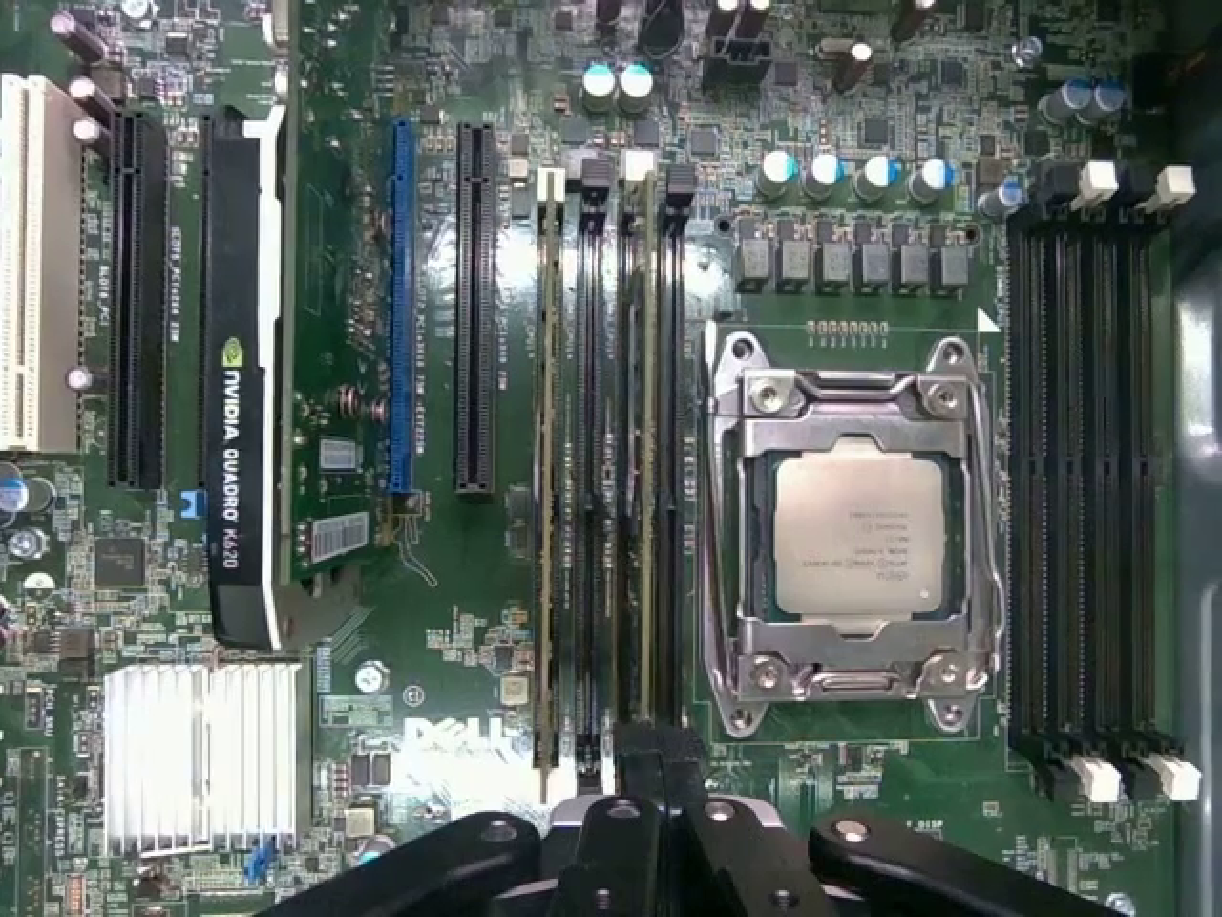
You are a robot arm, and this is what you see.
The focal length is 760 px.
If a tape measure were stretched from the processor socket to the black graphics card @ (245, 383), which way would it unroll in the image, right or left?
=> left
Does the processor socket come after or before the image centre in a left-to-right scan?
=> after
Moving straight from the camera at a steady speed, which of the black graphics card @ (245, 383) or the processor socket would be reached later?
=> the processor socket
